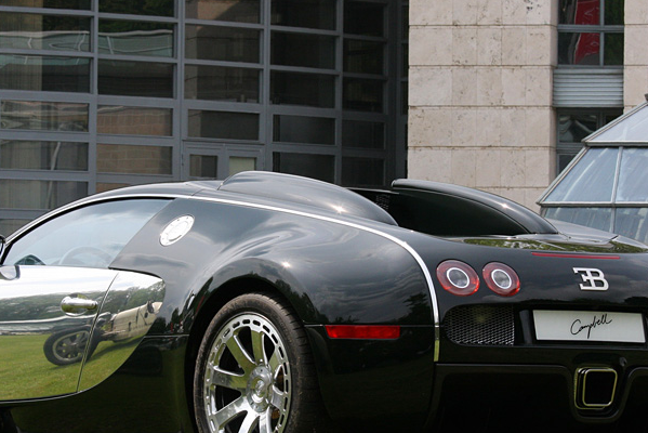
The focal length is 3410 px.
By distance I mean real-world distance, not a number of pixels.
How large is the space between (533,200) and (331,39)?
408 inches

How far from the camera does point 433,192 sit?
48.7 ft

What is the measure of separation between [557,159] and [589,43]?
2.33m

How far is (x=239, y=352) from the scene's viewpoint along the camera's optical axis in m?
12.8

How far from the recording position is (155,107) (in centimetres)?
6981

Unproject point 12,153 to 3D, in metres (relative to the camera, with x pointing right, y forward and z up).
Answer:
(-6.23, 68.00, 1.27)

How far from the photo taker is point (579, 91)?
65309mm

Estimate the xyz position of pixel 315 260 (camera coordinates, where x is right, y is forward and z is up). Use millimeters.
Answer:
(-32, 12667, -163)

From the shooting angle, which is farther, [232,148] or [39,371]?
[232,148]

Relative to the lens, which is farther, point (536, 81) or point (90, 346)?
point (536, 81)

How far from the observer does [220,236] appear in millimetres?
13635

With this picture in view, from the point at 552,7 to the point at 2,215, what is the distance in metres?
11.9

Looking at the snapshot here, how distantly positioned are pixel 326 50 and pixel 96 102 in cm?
674

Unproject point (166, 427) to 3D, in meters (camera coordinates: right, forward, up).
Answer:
(-0.62, 13.43, -0.83)

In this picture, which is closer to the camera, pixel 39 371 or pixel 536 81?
pixel 39 371

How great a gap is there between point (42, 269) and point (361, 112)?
197ft

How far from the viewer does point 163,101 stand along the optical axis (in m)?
69.9

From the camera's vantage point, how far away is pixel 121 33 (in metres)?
69.1

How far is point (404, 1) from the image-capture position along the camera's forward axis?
74.9 metres

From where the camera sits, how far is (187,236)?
45.5 ft

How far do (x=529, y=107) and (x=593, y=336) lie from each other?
5248 cm
